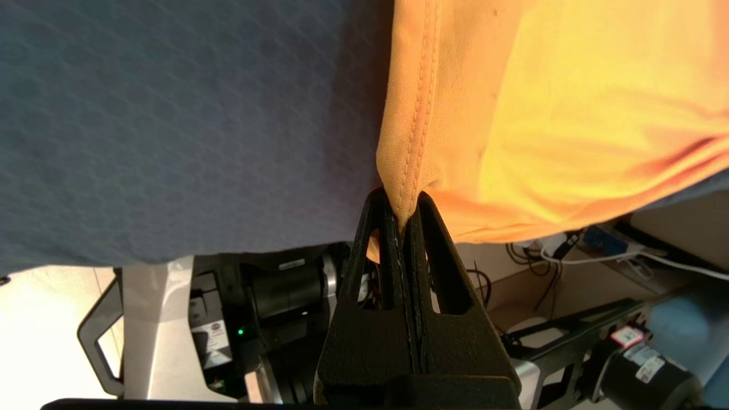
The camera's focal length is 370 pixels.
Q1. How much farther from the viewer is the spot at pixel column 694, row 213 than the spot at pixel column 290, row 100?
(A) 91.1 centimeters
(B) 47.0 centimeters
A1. A

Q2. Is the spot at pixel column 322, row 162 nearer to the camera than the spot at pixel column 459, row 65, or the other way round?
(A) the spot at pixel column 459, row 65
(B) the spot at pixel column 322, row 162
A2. A

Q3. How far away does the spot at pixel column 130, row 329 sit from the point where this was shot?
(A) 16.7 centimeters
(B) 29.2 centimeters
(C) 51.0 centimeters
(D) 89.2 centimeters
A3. C

